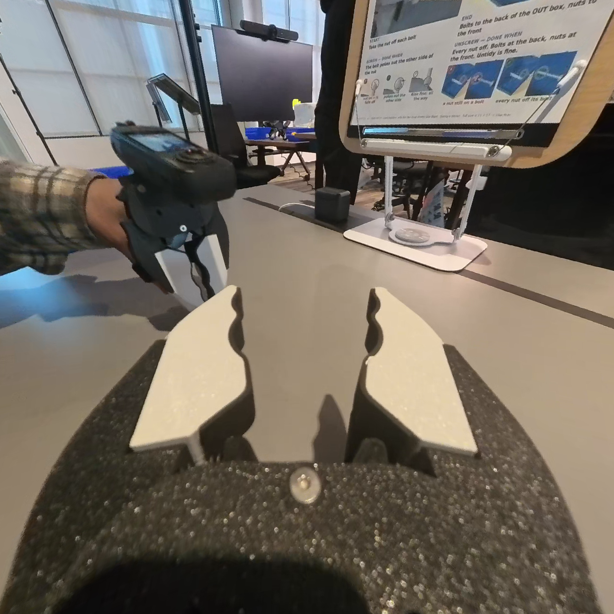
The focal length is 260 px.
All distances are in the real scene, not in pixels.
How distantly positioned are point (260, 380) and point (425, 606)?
0.208 m

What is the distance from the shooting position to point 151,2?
11.769 feet

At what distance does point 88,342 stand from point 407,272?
0.415 meters

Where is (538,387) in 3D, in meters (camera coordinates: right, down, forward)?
(0.202, 0.070, 0.225)

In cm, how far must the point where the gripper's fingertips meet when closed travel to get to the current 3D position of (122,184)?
18.1

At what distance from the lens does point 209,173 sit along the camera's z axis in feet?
0.547

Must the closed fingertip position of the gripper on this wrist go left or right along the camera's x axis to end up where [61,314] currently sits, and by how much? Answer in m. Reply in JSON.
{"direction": "left", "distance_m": 0.301}

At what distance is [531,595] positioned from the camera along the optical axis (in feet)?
0.124

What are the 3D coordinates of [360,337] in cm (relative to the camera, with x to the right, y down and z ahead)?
(5.8, 3.3, 27.7)

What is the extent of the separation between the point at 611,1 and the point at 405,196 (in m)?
2.830

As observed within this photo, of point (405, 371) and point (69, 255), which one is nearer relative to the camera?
point (405, 371)

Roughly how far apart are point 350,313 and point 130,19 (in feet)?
18.554

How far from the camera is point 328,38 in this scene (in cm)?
119.6

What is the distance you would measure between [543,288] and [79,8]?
18.565ft

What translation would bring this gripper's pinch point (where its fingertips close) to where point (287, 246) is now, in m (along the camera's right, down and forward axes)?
(-0.035, -0.101, 0.330)

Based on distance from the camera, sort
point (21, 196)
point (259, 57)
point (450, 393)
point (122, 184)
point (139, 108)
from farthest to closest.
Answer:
point (139, 108), point (259, 57), point (21, 196), point (122, 184), point (450, 393)

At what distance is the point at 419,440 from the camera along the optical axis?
0.061 m

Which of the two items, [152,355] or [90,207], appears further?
[90,207]

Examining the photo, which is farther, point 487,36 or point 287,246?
point 287,246

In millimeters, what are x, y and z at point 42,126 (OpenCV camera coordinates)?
(-3504, -2398, 3415)

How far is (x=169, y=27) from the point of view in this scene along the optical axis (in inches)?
150.04

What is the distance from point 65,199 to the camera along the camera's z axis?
233 millimetres

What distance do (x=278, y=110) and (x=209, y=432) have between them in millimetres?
5067

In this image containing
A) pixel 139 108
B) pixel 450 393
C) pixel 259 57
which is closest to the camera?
pixel 450 393

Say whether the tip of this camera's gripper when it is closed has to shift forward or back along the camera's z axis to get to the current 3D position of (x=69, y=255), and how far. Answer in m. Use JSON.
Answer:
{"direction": "forward", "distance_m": 0.309}

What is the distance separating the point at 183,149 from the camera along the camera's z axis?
175 mm

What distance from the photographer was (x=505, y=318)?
30.1 centimetres
